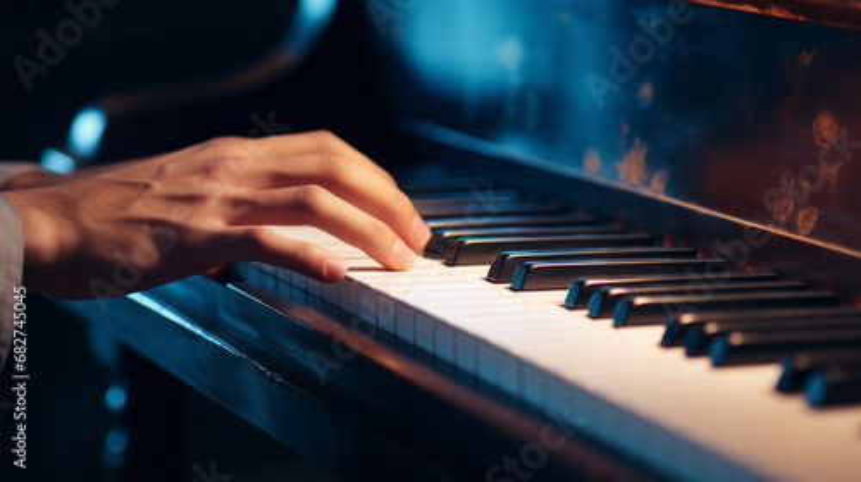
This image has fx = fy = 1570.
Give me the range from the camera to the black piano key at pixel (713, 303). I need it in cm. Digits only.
52.3

